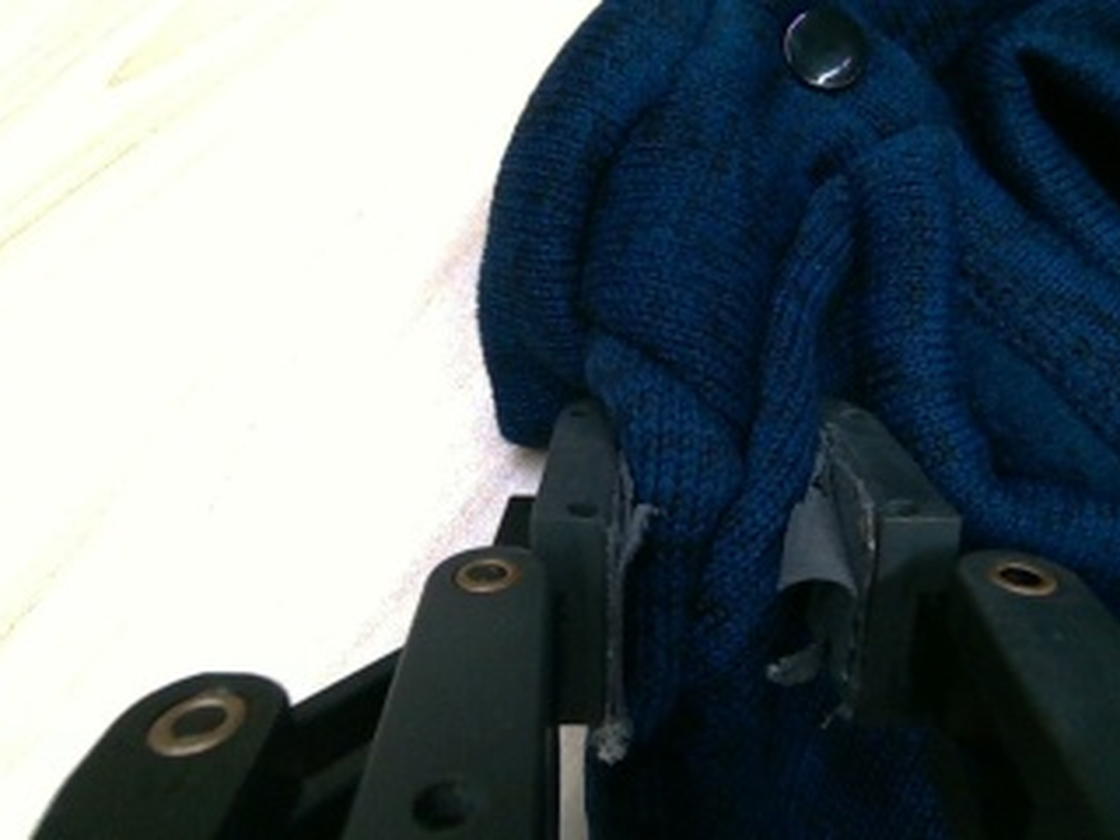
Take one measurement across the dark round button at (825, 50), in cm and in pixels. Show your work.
Real span ≈ 1.2 cm
Opposite edges: (785, 50), (866, 50)
Apparent span = 866 - 785 = 81 px
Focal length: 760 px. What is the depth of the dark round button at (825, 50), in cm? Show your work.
Depth = focal length · real span / apparent span = 760 · 1.2 / 81 = 11.3 cm
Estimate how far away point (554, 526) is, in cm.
7.2
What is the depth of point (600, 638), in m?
0.074
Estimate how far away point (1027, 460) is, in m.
0.091
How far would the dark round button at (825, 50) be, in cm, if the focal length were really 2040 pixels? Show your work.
Depth = focal length · real span / apparent span = 2040 · 1.2 / 81 = 30.2 cm
